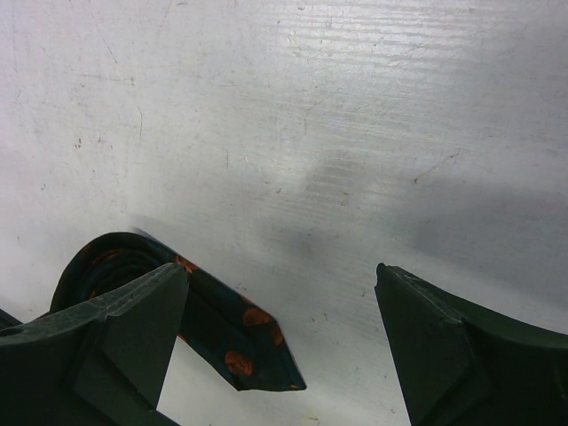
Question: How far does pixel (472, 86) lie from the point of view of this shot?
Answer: Approx. 13.2cm.

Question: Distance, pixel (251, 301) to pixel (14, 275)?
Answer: Approx. 33.9cm.

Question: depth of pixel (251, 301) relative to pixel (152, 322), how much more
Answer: Approx. 12.0cm.

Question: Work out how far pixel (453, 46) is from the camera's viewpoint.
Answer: Approx. 13.1cm.

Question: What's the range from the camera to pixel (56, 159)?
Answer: Approx. 28.1cm.

